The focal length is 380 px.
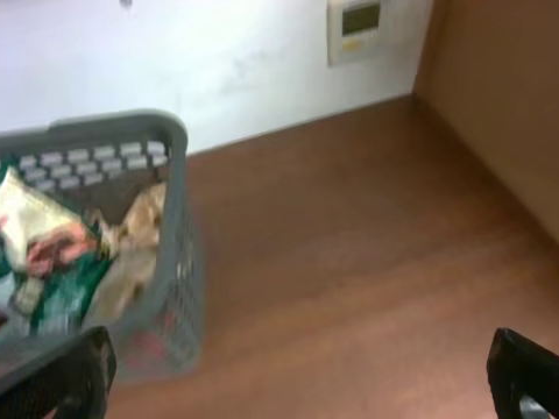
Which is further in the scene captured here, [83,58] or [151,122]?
[83,58]

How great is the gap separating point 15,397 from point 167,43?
698mm

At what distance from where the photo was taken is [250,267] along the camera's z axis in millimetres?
665

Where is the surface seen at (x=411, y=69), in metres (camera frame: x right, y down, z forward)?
(0.312, -0.331, 0.871)

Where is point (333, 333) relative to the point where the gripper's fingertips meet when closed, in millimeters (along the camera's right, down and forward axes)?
(78, 156, 483)

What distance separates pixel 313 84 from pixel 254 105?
137 millimetres

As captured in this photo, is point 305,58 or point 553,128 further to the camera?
point 305,58

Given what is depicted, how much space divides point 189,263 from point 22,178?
265mm

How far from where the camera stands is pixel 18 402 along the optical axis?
6.7 cm

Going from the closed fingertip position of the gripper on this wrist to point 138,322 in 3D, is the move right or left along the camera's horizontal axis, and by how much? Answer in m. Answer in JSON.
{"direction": "left", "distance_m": 0.125}

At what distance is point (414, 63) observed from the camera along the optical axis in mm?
862

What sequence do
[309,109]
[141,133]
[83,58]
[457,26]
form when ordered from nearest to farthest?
1. [141,133]
2. [83,58]
3. [457,26]
4. [309,109]

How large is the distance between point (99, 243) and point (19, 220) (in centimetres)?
11.7

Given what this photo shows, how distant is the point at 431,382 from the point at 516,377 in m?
0.512

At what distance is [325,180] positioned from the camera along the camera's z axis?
77.2 cm

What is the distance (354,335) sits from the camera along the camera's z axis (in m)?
0.571

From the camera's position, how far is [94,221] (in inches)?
23.73

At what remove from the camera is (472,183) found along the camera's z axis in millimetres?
729

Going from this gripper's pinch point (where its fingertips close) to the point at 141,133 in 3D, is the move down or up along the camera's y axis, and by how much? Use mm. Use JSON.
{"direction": "up", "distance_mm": 134}

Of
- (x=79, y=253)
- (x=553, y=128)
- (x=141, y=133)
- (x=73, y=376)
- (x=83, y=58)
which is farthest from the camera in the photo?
(x=83, y=58)

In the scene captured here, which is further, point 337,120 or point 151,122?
point 337,120

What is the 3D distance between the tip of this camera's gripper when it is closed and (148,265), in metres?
0.459

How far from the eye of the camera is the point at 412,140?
2.693 ft

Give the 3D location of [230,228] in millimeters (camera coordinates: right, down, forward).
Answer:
(-92, 36, 723)

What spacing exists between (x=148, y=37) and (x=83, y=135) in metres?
0.249

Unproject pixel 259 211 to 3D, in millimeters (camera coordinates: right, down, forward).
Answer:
(-38, 3, 742)

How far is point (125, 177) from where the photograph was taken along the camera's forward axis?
555 millimetres
